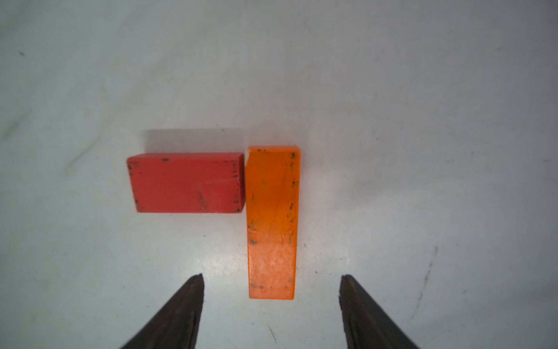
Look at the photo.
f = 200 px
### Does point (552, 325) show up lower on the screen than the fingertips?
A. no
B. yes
B. yes

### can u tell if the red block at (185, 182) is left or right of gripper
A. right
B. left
B. left

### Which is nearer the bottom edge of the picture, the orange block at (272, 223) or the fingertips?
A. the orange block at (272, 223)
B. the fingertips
B. the fingertips

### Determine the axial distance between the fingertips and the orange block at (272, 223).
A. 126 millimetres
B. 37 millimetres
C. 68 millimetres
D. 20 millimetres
D. 20 millimetres

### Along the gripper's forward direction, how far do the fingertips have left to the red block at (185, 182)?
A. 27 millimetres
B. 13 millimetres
A. 27 millimetres

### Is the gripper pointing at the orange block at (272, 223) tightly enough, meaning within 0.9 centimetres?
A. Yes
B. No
B. No

